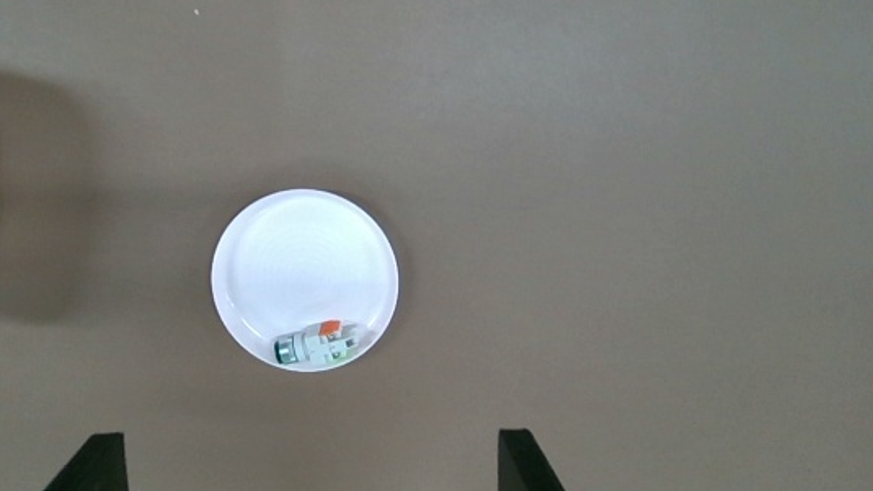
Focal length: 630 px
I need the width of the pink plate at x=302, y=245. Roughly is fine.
19 centimeters.
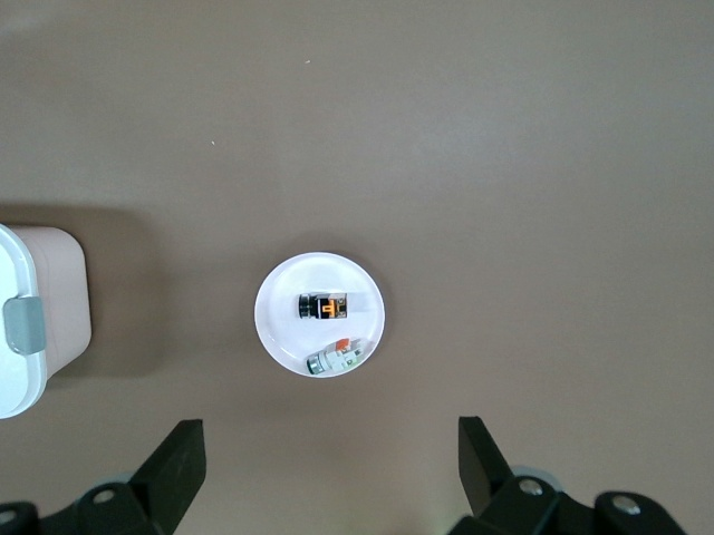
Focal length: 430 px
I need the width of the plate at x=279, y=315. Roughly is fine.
18 centimeters.
